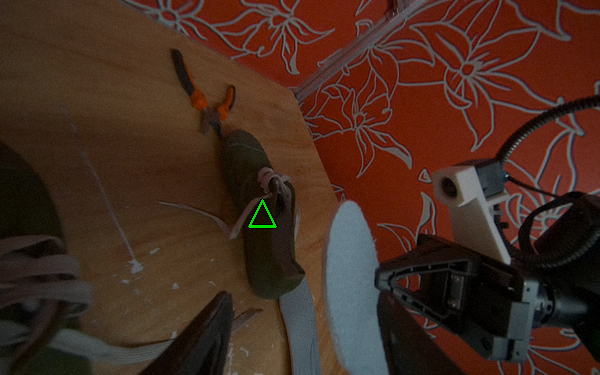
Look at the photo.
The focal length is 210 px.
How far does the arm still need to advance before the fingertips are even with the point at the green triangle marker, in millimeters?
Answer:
Close to 174 mm.
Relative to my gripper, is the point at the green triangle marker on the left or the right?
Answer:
I'm going with left.
